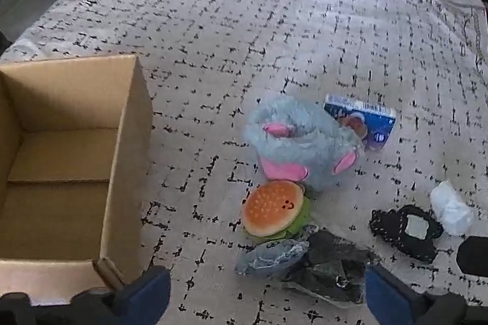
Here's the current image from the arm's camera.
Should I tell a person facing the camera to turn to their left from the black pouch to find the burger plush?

no

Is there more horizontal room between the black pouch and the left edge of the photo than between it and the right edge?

yes

